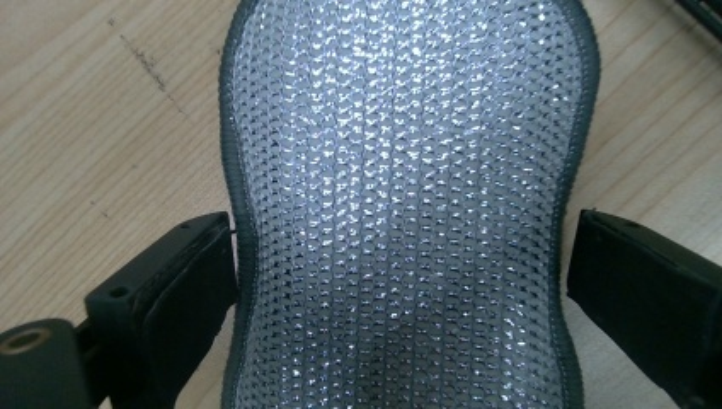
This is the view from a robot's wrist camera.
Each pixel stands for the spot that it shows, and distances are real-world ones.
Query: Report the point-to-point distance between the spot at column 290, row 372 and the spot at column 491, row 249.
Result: 6.1cm
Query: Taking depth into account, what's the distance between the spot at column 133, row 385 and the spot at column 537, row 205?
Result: 9.3cm
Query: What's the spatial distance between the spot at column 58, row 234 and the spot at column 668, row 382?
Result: 16.7cm
